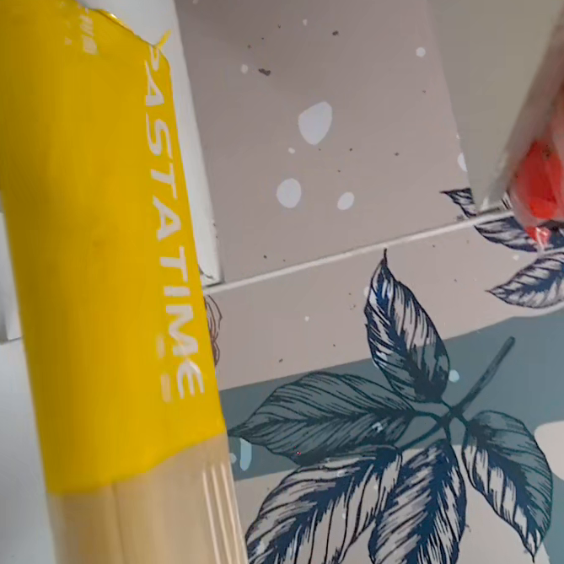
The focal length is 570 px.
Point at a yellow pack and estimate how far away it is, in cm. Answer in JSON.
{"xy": [74, 80], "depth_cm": 17.2}
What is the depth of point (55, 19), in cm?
17.1
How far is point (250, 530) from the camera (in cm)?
55.6
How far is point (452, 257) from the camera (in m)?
0.488
